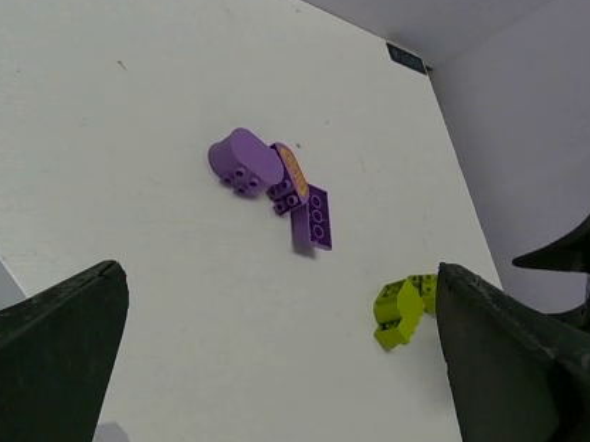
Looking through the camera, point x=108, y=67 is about 0.447 m away.
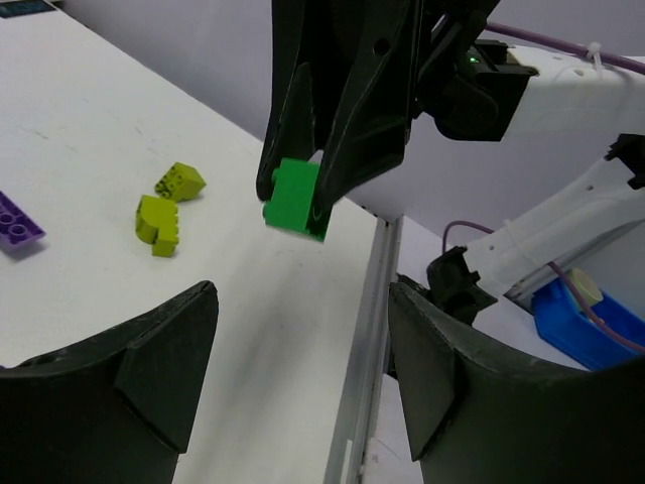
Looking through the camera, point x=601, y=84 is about 0.308 m away.
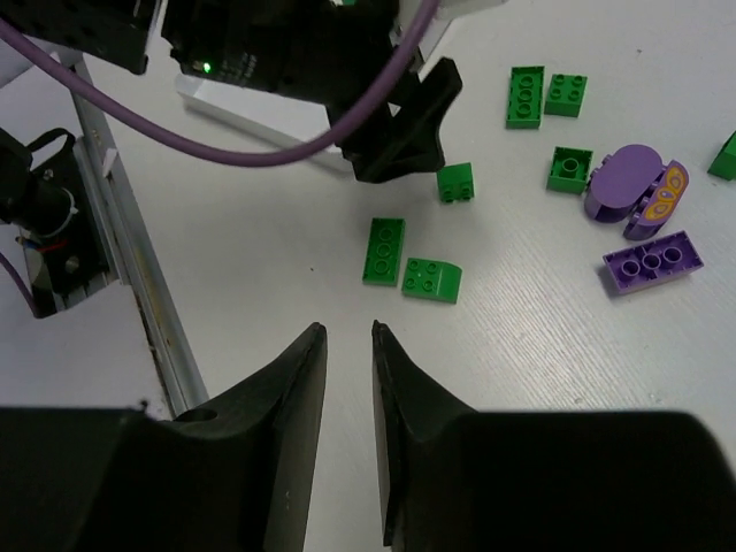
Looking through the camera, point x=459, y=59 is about 0.482 m away.
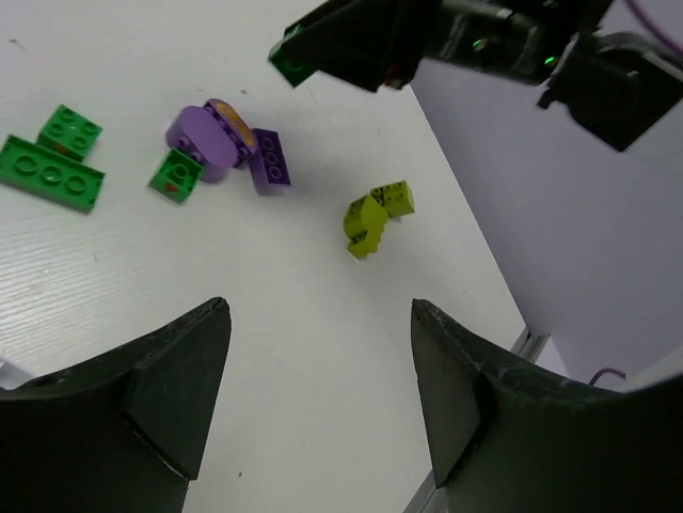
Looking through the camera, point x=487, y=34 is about 0.297 m away.
